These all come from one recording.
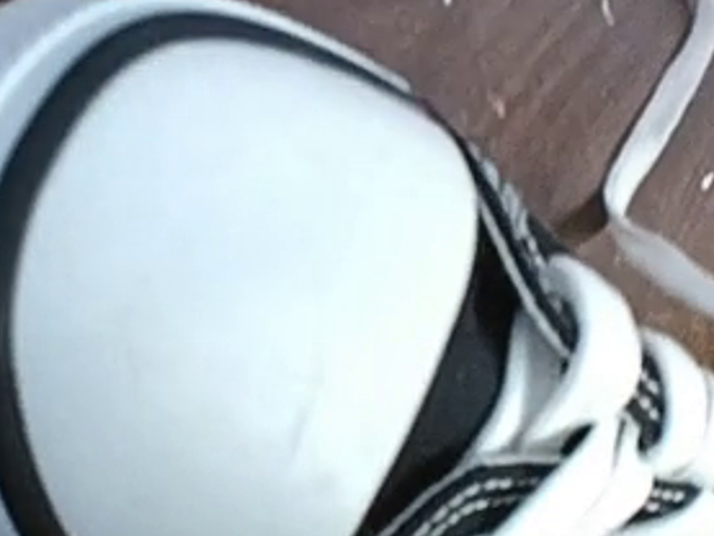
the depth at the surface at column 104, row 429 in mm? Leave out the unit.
68
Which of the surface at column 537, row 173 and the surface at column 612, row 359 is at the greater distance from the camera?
surface at column 537, row 173
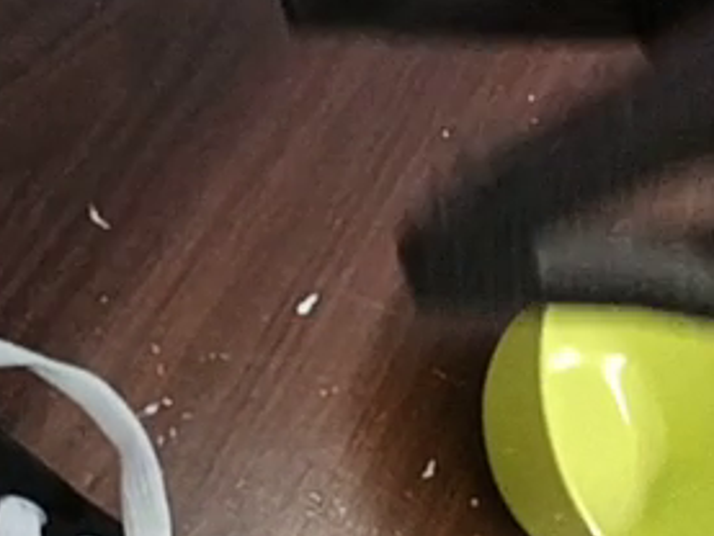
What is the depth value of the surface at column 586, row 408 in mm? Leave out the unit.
308
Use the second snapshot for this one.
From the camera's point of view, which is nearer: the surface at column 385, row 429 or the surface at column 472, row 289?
surface at column 472, row 289
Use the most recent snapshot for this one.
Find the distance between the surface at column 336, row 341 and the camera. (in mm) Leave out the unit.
265
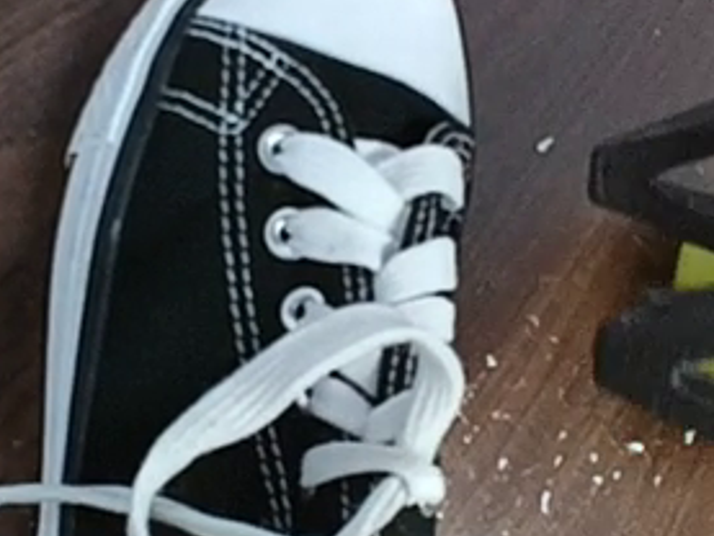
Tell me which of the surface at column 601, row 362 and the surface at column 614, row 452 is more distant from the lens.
surface at column 614, row 452
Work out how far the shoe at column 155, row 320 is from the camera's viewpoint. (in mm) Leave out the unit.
159
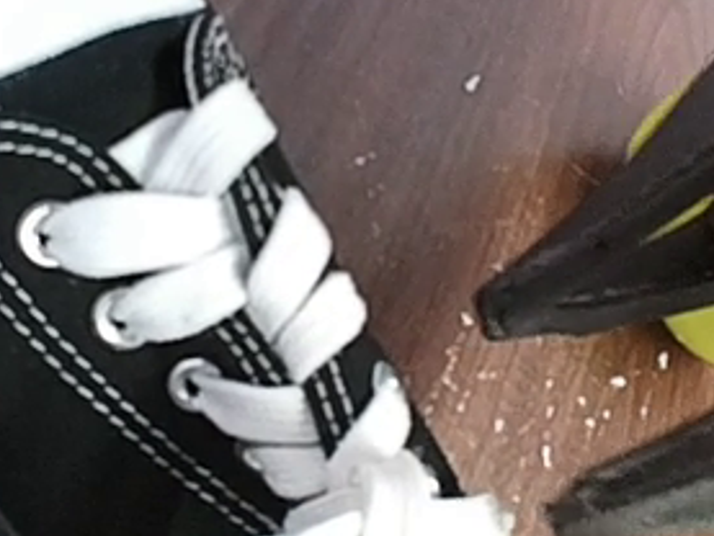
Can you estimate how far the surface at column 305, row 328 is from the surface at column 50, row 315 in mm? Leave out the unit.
37
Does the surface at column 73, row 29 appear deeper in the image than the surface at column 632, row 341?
no
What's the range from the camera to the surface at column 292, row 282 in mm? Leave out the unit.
127
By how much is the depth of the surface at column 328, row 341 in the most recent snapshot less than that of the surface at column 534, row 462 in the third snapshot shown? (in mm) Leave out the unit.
120
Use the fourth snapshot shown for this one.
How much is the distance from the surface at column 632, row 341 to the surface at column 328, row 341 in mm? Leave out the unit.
181
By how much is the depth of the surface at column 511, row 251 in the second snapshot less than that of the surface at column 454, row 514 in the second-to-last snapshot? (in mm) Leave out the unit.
126
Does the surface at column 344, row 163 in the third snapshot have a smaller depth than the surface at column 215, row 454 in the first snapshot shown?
no
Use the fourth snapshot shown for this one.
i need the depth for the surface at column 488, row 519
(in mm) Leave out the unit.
133
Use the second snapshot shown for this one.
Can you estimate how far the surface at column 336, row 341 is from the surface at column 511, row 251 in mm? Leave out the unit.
168
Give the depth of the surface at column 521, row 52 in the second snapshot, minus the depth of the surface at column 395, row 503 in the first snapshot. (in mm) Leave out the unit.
284
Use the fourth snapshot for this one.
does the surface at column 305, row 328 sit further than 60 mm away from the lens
yes
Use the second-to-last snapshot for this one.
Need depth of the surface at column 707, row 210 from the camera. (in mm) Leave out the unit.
205
